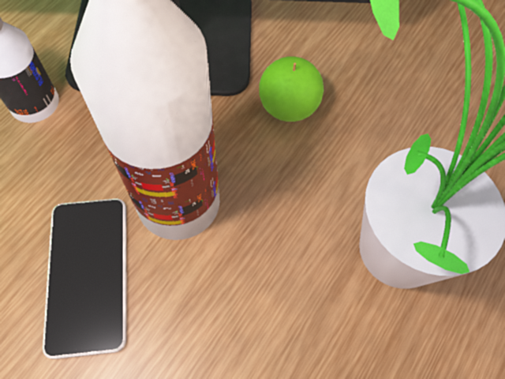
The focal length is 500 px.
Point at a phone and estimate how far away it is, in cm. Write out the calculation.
Pixel: (86, 279)
Endpoints: (84, 201), (84, 355)
Size in the image = 355 - 201 = 154 px
Physical size ≈ 15.5 cm
Depth = focal length × physical size / size in the image = 500 × 15.5 / 154 = 50.3 cm
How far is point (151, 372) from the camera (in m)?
0.463
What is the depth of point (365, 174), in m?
0.558
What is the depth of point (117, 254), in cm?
50.3
